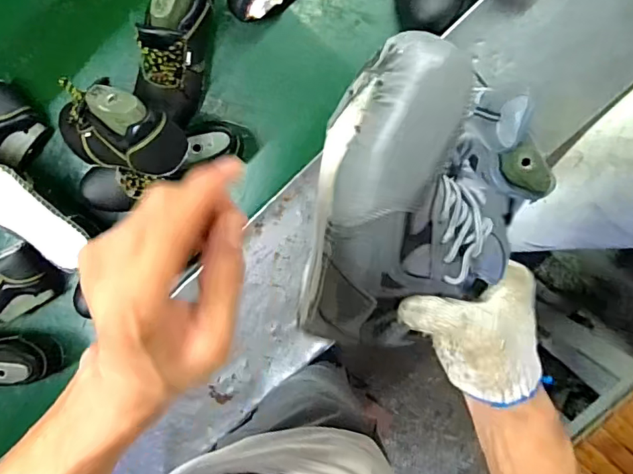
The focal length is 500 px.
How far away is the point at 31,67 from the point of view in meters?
0.76

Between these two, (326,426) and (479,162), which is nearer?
(326,426)

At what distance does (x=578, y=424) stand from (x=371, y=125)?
965 mm

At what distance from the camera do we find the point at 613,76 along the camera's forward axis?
0.77 meters

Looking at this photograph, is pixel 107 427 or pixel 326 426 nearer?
pixel 107 427

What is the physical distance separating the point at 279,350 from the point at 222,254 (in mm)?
565

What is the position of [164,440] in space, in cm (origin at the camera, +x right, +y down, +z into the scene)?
(-25.9, 33.8, 82.7)

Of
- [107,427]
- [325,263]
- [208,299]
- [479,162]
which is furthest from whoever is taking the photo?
[479,162]

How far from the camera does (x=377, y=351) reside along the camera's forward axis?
149.5 centimetres

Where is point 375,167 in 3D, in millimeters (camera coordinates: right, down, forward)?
(28, -37, 272)

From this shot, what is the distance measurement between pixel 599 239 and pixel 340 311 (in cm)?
65.7

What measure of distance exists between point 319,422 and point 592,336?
809 millimetres

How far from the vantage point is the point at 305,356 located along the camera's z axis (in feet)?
2.62

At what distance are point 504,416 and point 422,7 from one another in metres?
0.55

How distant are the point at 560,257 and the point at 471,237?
125.1 cm

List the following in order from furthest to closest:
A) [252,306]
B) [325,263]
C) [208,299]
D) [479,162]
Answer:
[252,306]
[479,162]
[325,263]
[208,299]

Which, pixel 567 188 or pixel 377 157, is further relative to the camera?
pixel 567 188

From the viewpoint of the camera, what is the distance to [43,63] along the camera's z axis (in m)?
0.76

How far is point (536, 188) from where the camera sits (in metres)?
0.68

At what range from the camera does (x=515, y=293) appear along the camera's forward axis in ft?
1.33

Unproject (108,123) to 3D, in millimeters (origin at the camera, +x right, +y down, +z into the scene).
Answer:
(-267, -144, 600)

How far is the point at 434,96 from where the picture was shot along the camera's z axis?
25.9cm

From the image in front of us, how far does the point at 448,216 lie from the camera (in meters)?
0.33
